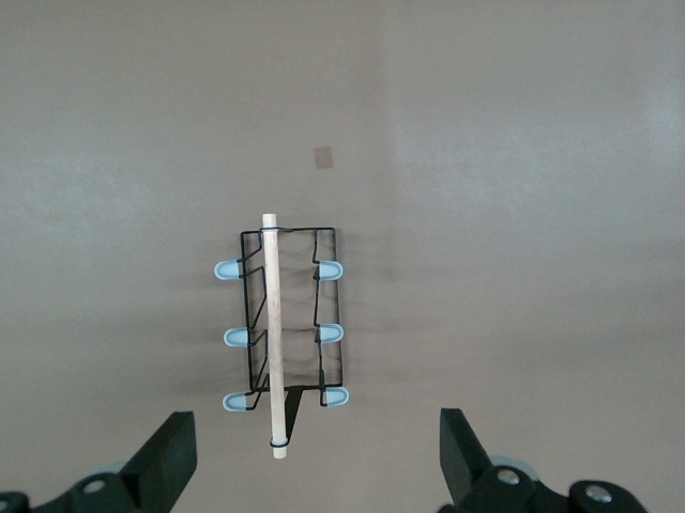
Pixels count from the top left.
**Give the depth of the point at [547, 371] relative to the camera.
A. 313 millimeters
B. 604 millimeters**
B. 604 millimeters

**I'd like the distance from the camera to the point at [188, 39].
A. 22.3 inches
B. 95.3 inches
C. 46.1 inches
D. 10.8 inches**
A. 22.3 inches

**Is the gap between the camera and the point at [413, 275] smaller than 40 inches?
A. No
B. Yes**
B. Yes

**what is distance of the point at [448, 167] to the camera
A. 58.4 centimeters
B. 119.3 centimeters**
A. 58.4 centimeters

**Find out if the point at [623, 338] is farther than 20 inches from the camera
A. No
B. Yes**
B. Yes

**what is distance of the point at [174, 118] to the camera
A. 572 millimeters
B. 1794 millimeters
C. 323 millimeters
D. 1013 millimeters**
A. 572 millimeters

